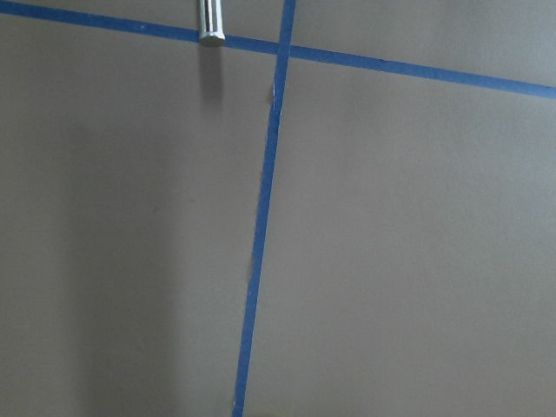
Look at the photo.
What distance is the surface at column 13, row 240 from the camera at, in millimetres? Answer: 336 mm
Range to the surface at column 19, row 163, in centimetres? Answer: 33.1 cm
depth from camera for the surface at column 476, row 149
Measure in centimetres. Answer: 37.0 cm
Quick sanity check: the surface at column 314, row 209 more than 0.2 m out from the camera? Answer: yes
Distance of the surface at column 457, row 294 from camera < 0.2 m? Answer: no
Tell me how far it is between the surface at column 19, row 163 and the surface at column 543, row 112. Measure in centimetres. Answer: 46.5 cm
